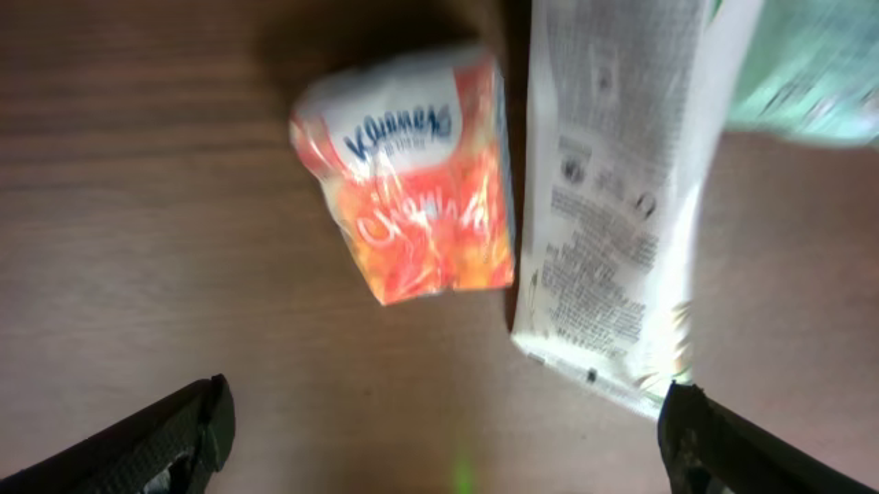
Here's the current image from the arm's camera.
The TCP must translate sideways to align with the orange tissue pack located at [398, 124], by 9 mm left.
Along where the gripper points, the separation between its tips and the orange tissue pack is 42 mm.
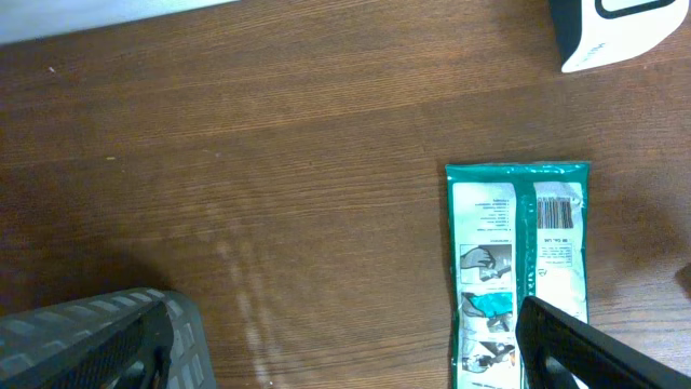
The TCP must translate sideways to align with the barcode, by 205 mm right.
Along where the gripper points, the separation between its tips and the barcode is 237 mm.
